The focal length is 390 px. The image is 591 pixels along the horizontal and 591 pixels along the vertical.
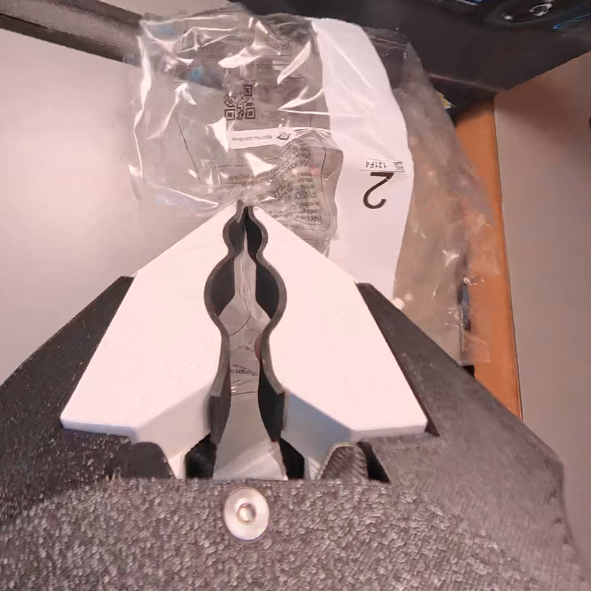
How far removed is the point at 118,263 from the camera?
183 mm

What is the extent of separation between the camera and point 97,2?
0.176m

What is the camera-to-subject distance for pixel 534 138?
1.074 ft

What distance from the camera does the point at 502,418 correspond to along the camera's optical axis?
0.074 m

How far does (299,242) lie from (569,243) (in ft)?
1.056

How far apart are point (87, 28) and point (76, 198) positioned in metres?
0.093

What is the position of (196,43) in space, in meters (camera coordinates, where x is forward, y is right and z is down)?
(0.149, -0.043, -0.108)

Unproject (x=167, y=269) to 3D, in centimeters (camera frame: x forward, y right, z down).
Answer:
(9.6, -3.3, -0.7)

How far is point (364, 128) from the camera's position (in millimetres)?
162

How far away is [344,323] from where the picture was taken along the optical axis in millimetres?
87

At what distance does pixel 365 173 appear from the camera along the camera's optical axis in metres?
0.163

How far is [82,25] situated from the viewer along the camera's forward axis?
172mm

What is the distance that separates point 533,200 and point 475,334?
11.6 centimetres

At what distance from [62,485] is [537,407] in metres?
0.318

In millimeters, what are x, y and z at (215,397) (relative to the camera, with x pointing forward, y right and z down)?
(72, -15, 18)

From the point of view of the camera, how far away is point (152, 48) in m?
0.144

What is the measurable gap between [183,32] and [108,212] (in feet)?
0.299
